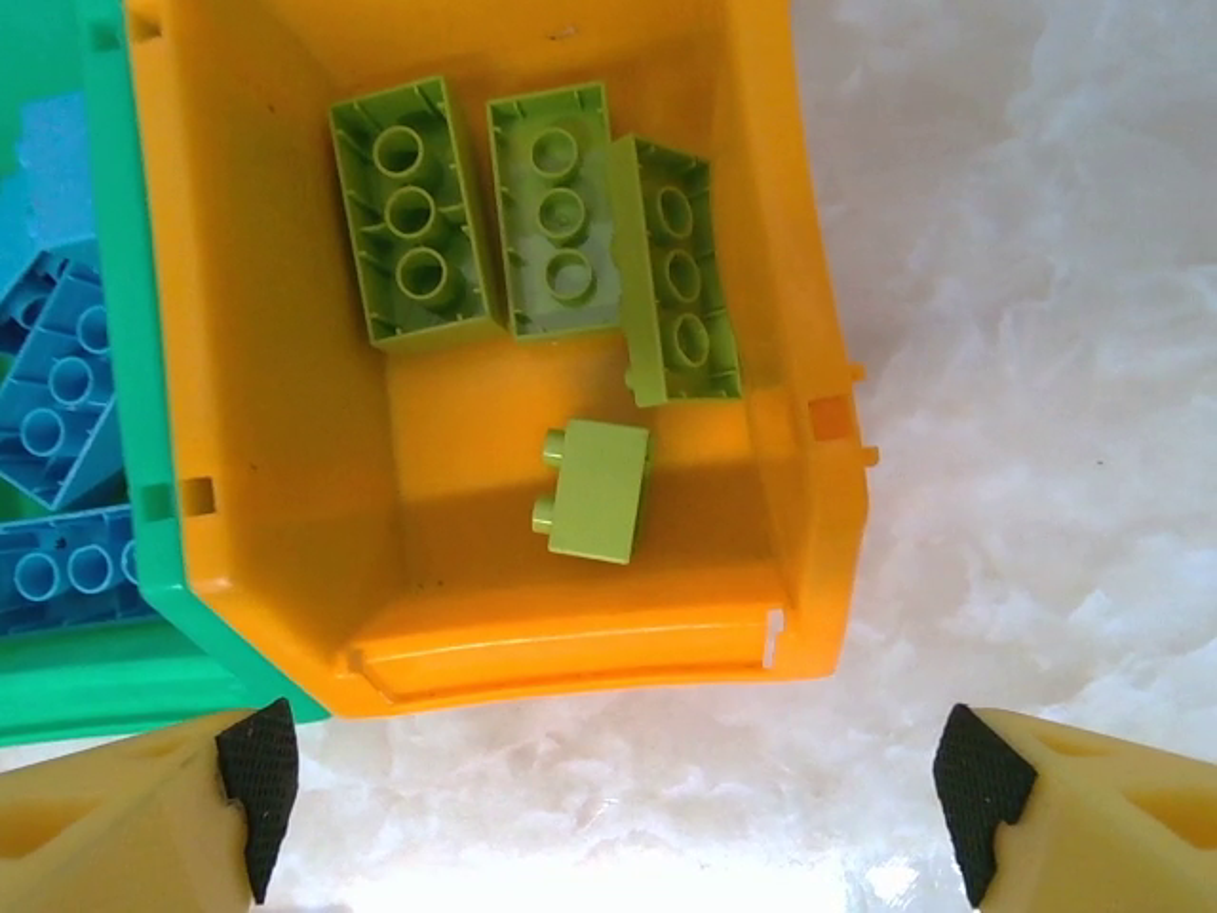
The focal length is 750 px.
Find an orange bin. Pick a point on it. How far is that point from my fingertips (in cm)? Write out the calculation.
Where the fingertips would meet: at (613, 747), depth ≈ 9.3 cm
Orange bin: at (362, 485), depth ≈ 18.7 cm
Forward = object depth - fingertip depth = 18.7 - 9.3 = 9.4 cm
Right of the fingertips ≈ -6.2 cm
Down from the fingertips ≈ -3.0 cm
Distance = √(forward² + right² + down²) = √(9.4² + (-6.2)² + (-3.0)²) = 11.7 cm
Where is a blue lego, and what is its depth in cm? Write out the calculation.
Pixel: (69, 562)
Opposite edges: (62, 513), (77, 624)
Span in pixels = √((77 - 62)² + (624 - 513)²) = 112 px
Physical span ≈ 3.1 cm
Distance = focal length × physical span / span in pixels = 750 × 3.1 / 112 = 20.8 cm
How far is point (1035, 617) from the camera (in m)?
0.192
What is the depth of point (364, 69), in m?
0.196
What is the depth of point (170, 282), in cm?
13.6
